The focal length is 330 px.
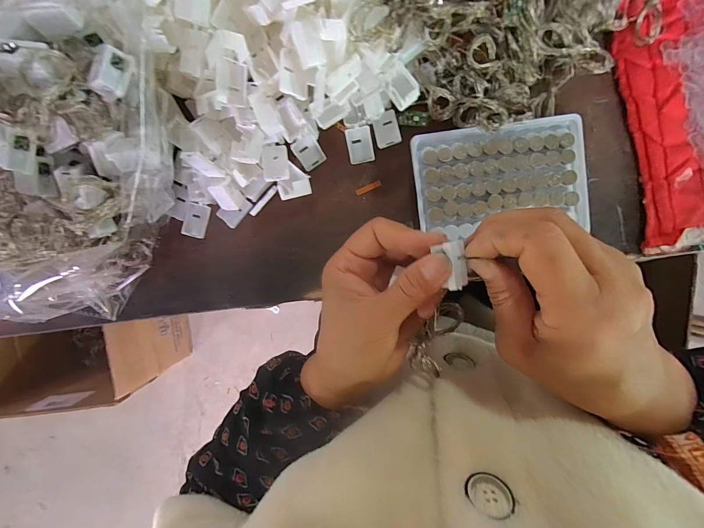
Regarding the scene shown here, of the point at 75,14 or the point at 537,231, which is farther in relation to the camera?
the point at 75,14

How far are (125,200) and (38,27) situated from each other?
0.104m

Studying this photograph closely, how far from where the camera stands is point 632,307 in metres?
0.143

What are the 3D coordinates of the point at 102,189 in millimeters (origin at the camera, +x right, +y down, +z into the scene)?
(-168, -50, 219)

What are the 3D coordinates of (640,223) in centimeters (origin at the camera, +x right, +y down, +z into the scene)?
(23.2, -3.3, 26.3)

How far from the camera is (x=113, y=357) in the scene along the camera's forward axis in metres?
0.737

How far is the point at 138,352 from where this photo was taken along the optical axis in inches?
31.39

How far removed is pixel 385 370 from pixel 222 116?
219 millimetres

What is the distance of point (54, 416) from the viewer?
3.436ft

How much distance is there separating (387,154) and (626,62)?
19.7 centimetres

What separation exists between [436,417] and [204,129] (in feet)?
0.851

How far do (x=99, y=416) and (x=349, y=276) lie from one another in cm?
128.4

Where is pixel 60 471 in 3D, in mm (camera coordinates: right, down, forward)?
(-979, 697, 1096)

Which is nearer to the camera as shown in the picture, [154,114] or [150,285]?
[154,114]

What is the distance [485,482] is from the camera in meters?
0.181

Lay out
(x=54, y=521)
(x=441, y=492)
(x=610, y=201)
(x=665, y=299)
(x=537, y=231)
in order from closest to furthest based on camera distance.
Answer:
1. (x=537, y=231)
2. (x=441, y=492)
3. (x=610, y=201)
4. (x=665, y=299)
5. (x=54, y=521)

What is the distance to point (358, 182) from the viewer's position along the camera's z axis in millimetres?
275

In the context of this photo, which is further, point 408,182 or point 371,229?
point 408,182

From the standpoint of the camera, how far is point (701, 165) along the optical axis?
25.6 centimetres

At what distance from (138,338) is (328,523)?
820 millimetres

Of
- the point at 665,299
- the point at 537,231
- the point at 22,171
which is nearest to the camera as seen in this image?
the point at 537,231

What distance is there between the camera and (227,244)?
0.284m

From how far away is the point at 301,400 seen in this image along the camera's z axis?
0.229 m
